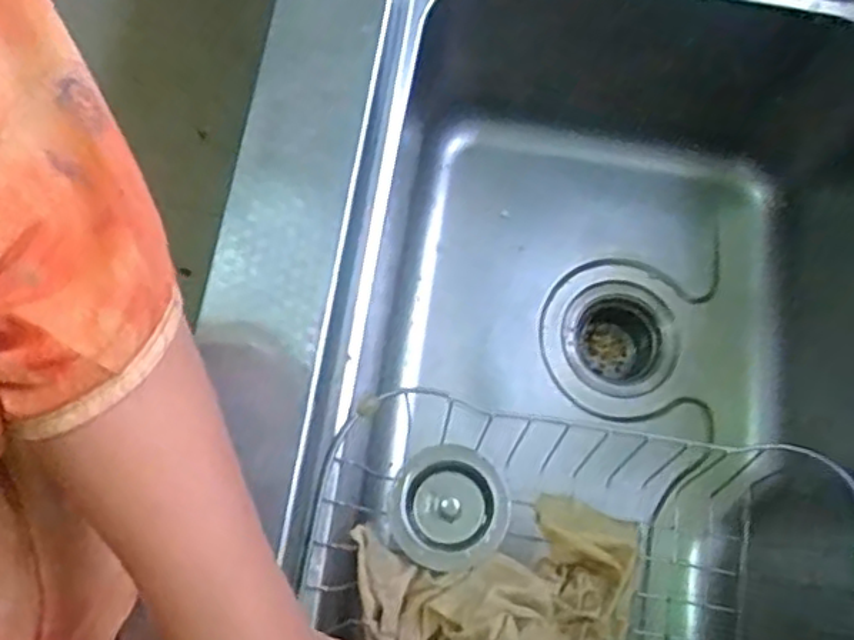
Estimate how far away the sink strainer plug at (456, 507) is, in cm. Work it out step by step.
Edges: (446, 444), (446, 572)
Actual size ≈ 9.2 cm
Size in pixels = 572 - 444 = 128 px
Focal length ≈ 810 px
Distance = focal length · actual size / size in pixels = 810 · 9.2 / 128 = 58.2 cm
